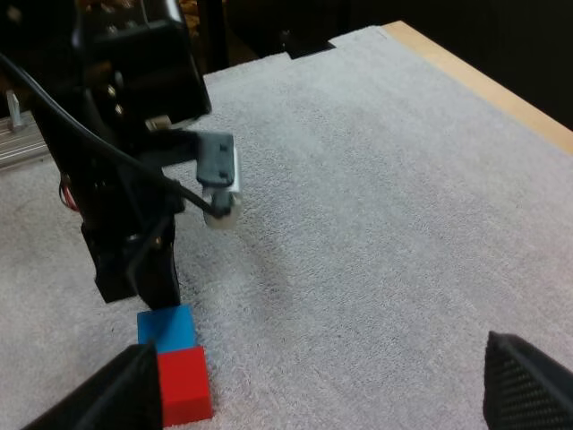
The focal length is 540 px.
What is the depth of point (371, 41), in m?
0.808
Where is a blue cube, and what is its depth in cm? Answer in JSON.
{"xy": [167, 326], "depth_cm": 41.3}
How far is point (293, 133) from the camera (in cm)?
65.0
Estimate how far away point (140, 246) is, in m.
0.339
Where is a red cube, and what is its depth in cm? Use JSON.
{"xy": [183, 378], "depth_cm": 38.3}
